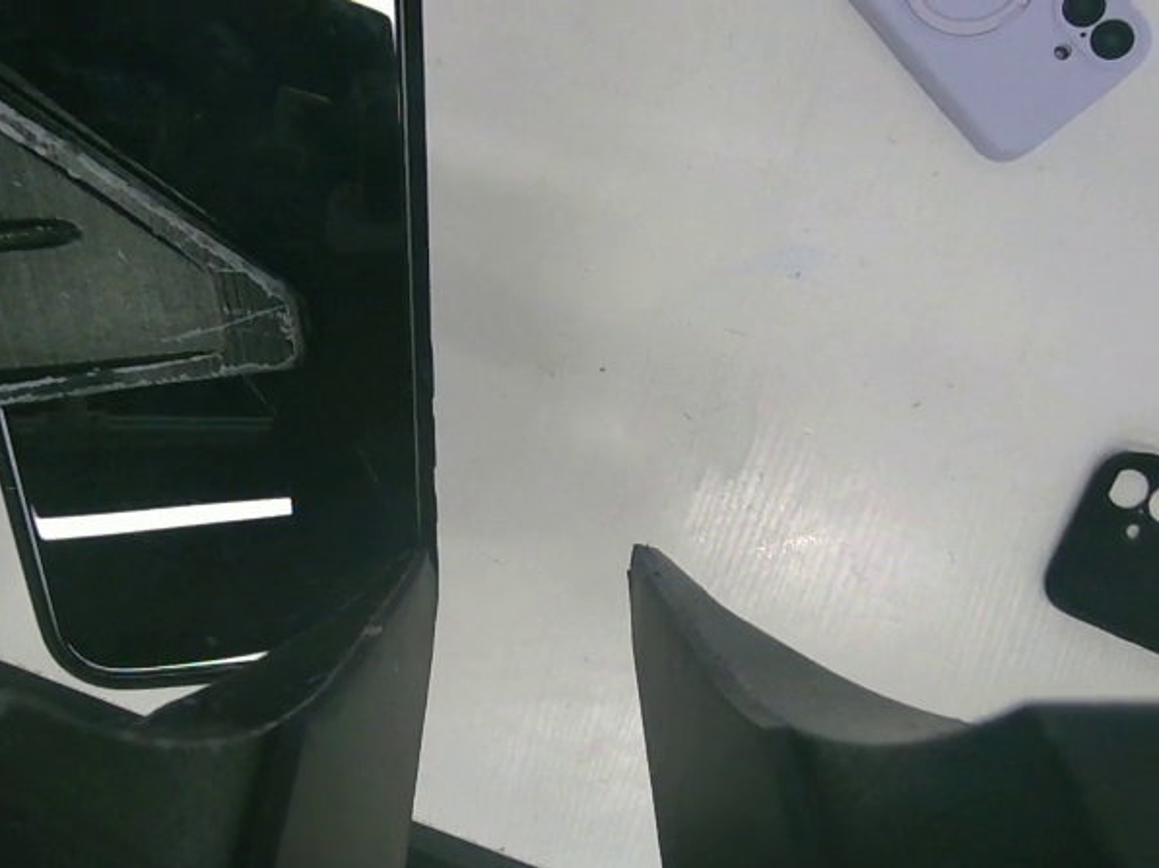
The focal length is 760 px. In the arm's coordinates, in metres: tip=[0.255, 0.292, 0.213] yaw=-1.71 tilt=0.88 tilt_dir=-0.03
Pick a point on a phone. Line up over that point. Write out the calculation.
Phone: at (1010, 68)
Where the gripper would land: (594, 511)
Offset right in the picture ≈ 0.175 m
Offset up in the picture ≈ 0.187 m
Picture right, in the arm's axes = (cos(yaw), sin(yaw)) = (cos(-1.71), sin(-1.71)) = (-0.139, -0.990)
Picture up, in the arm's axes = (-sin(yaw), cos(yaw)) = (0.990, -0.139)
Move = offset right · picture right + offset up · picture up = 0.175 · (-0.139, -0.990) + 0.187 · (0.990, -0.139) = (0.161, -0.199) m
Target = tip + move = (0.255, 0.292) + (0.161, -0.199) = (0.416, 0.093) m
Length of the move = √(0.161² + (-0.199)²) = 0.256 m
Lined up before moving (within 0.02 m)? 0.256 ≥ 0.02, so no
